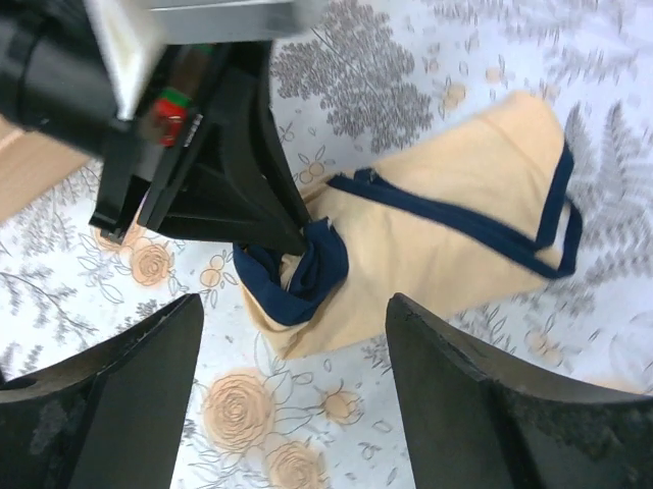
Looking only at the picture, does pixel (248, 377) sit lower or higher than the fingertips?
In the picture, pixel (248, 377) appears lower than the fingertips.

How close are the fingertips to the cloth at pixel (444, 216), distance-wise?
101mm away.

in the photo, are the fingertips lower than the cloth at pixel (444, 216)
Yes.

